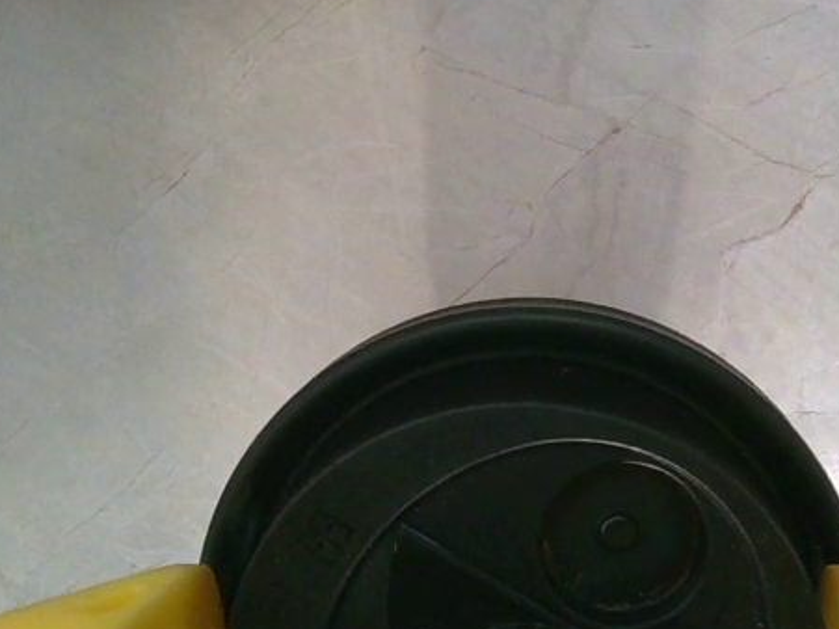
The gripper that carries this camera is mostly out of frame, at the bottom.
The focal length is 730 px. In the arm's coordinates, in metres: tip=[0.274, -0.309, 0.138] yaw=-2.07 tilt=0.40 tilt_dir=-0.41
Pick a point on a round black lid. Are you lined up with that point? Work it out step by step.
Round black lid: at (532, 551)
Spot straight below the gripper: (518, 606)
Error right in the picture ≈ 0.002 m
Error up in the picture ≈ 0.011 m
Picture right, in the arm's axes = (cos(yaw), sin(yaw)) = (cos(-2.07), sin(-2.07)) = (-0.479, -0.878)
Picture up, in the arm's axes = (-sin(yaw), cos(yaw)) = (0.878, -0.479)
Move = error right × picture right + error up × picture up = 0.002 × (-0.479, -0.878) + 0.011 × (0.878, -0.479) = (0.009, -0.007) m
New position = tip + move = (0.274, -0.309) + (0.009, -0.007) = (0.283, -0.316) m
Length of the move = √(0.009² + (-0.007)²) = 0.011 m
Lined up (within 0.02 m)? 0.011 < 0.02, so yes
